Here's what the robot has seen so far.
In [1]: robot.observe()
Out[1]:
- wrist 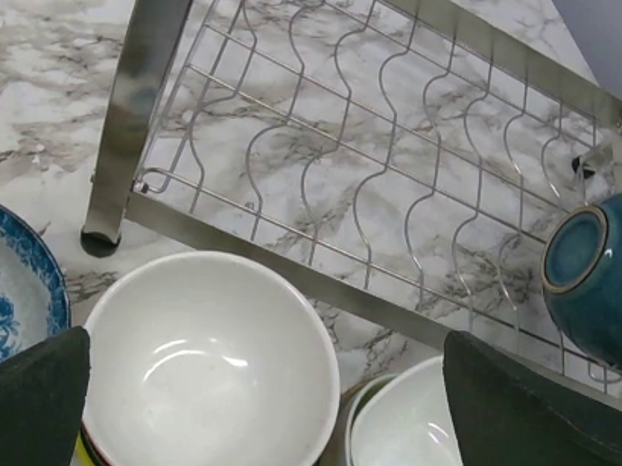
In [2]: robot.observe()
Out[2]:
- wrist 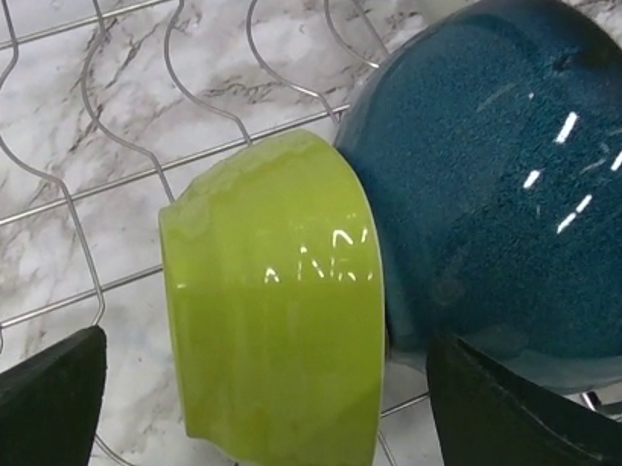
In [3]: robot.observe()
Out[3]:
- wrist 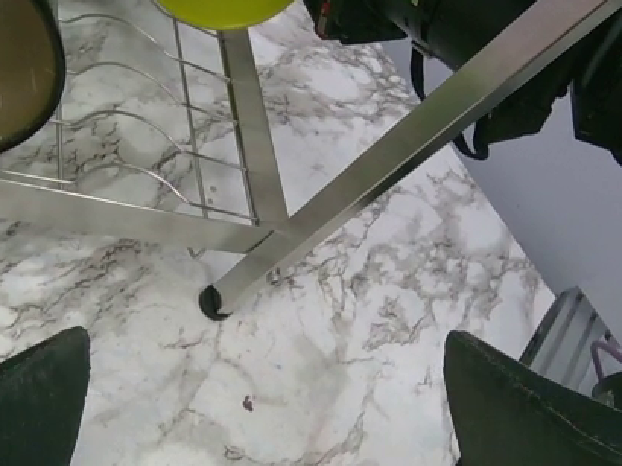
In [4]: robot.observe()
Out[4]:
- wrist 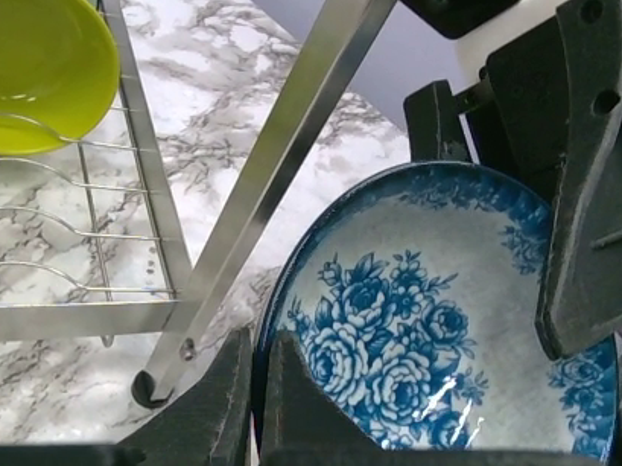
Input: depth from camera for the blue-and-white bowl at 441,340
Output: 186 millimetres.
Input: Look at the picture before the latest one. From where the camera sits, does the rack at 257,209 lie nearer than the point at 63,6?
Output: Yes.
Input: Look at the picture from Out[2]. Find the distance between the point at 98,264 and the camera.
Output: 276 millimetres.
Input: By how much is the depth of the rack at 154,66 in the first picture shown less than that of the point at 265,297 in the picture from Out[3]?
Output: 172 millimetres.
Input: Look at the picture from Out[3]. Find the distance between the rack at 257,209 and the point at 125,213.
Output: 94 millimetres.
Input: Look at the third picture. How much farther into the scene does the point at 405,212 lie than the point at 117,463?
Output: 289 millimetres.
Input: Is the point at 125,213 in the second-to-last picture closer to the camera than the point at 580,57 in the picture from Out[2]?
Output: No.
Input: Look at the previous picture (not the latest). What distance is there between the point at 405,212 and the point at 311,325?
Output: 198 millimetres.
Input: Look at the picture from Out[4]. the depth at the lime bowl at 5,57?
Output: 345 millimetres.
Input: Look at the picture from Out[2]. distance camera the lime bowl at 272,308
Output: 139 millimetres.
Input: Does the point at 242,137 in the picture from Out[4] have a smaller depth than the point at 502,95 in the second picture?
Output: No.
